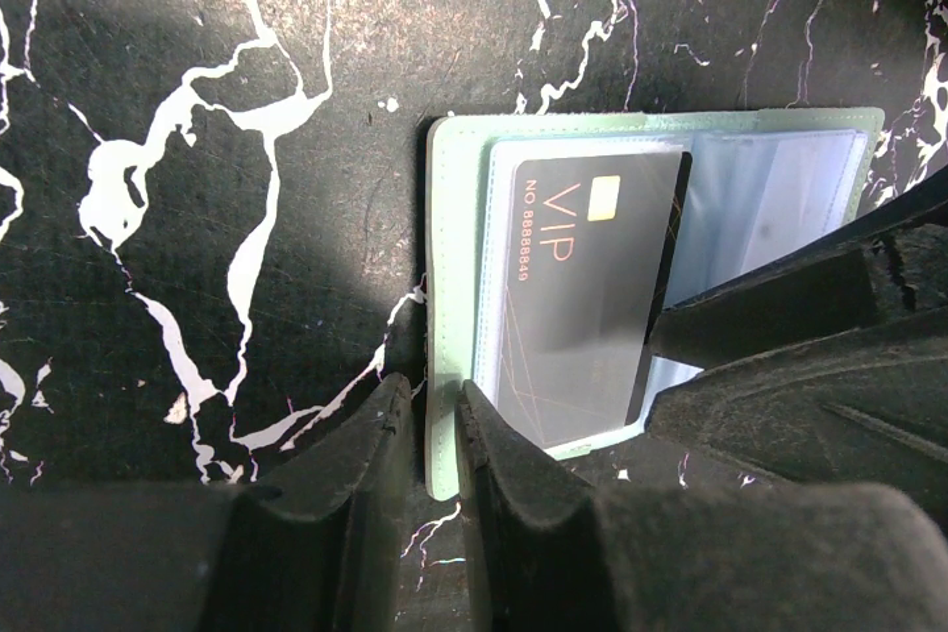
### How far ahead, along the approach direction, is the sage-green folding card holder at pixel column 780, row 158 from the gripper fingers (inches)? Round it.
~2 inches.

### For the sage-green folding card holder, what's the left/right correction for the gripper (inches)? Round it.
4 inches right.

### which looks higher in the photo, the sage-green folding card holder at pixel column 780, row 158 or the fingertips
The sage-green folding card holder at pixel column 780, row 158.

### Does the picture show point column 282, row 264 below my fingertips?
No.

